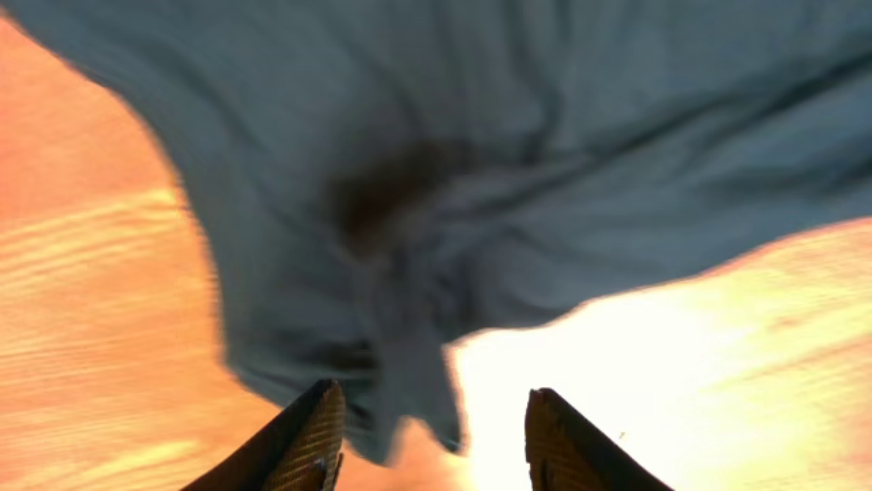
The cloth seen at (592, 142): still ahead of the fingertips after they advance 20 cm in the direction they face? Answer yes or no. no
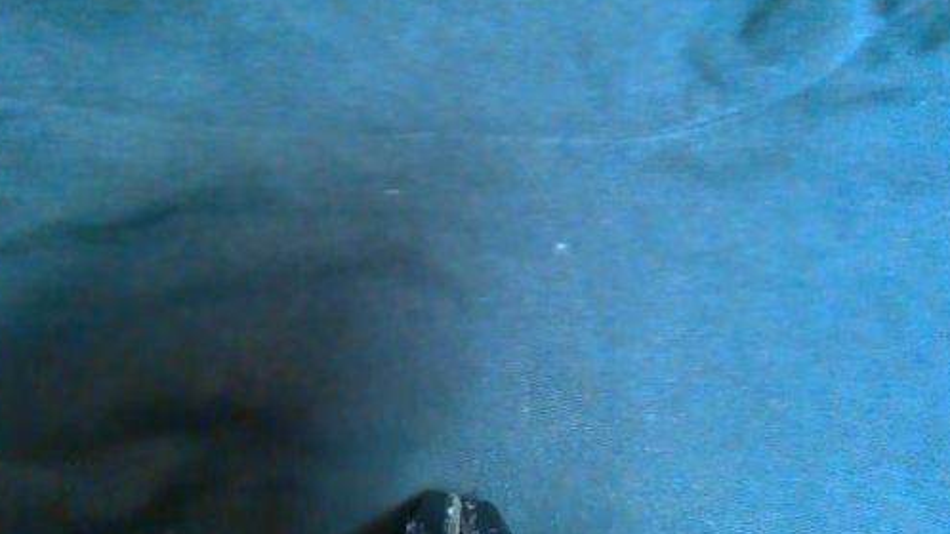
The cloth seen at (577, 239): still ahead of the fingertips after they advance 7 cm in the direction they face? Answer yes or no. no
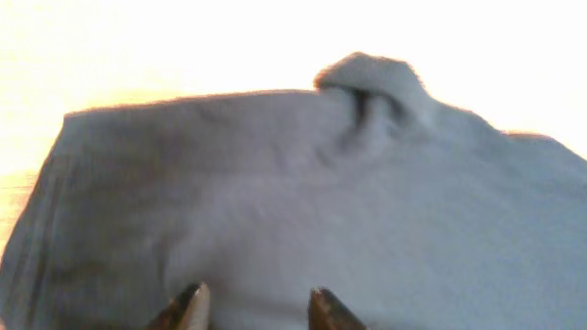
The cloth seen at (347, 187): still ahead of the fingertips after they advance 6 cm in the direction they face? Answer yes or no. yes
